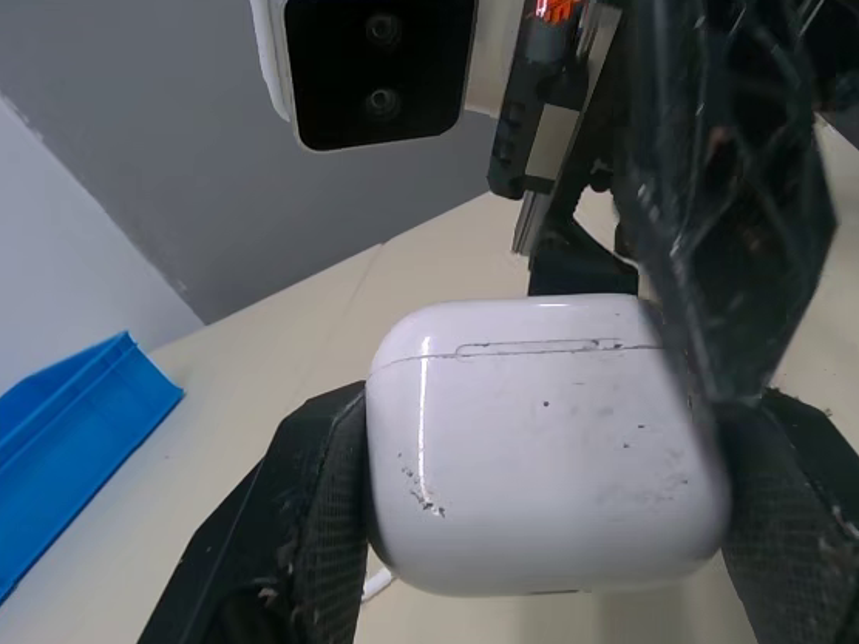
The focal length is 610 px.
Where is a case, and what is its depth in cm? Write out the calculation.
Position in the image: (544, 444)
Opposite edges: (370, 456), (710, 434)
Apparent size = √((710 - 370)² + (456 - 434)²) = 341 px
True size ≈ 4.5 cm
Depth = focal length · true size / apparent size = 610 · 4.5 / 341 = 8.0 cm
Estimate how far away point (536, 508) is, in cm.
7.5
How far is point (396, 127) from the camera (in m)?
0.13
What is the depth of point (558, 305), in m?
0.09
